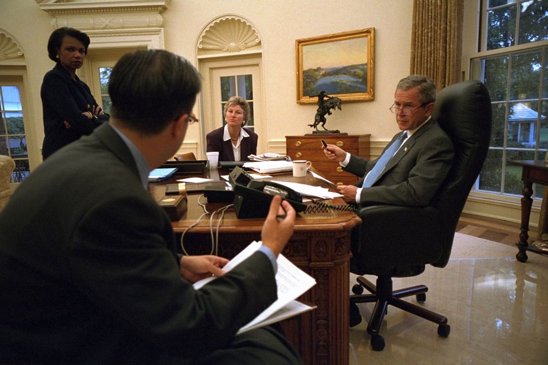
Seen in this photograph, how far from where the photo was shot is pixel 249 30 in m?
5.43

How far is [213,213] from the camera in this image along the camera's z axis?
1.43 meters

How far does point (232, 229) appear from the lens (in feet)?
4.24

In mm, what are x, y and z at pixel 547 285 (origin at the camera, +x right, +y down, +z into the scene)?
(1936, 731, 2600)

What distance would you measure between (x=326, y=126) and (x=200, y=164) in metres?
2.88

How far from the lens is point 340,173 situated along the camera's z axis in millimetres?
4543

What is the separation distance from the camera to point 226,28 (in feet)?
18.1

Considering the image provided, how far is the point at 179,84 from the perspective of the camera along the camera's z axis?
2.66 ft

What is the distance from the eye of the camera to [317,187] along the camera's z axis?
1.87m

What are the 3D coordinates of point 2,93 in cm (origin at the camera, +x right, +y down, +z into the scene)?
(-425, -140, 573)

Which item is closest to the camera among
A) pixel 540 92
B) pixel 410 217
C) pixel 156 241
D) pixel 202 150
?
pixel 156 241

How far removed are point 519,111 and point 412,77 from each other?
8.82 ft

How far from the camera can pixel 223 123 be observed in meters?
5.86

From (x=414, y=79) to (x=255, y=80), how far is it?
3862mm

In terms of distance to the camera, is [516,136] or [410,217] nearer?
[410,217]

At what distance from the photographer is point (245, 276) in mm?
834

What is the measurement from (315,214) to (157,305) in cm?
82

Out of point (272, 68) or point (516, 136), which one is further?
point (272, 68)

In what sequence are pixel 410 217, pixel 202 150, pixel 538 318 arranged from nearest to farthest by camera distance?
pixel 410 217
pixel 538 318
pixel 202 150

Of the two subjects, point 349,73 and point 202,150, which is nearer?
point 349,73

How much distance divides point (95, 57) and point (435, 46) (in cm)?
488

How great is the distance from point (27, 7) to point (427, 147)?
608cm

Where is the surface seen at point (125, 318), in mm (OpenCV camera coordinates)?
(-280, 257, 691)
